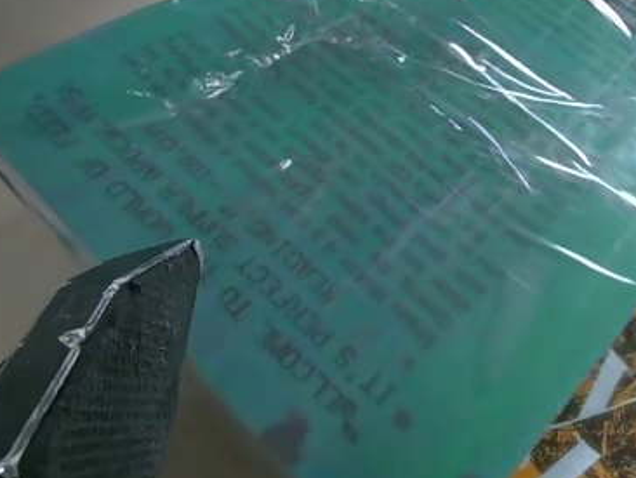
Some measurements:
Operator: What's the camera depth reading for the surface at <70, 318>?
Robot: 76 millimeters
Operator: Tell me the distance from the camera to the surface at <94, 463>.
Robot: 70 millimeters
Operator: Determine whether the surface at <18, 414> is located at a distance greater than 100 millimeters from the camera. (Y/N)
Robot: N
